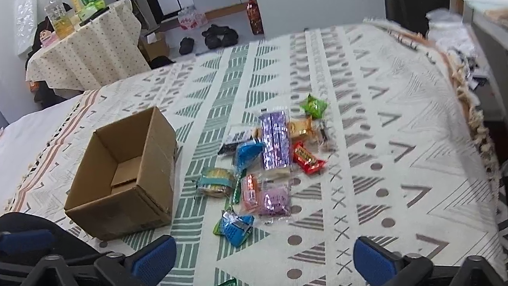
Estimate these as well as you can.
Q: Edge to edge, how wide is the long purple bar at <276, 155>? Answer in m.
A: 0.041 meters.
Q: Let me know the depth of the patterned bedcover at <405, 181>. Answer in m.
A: 0.363 meters.
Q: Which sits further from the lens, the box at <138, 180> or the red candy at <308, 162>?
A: The red candy.
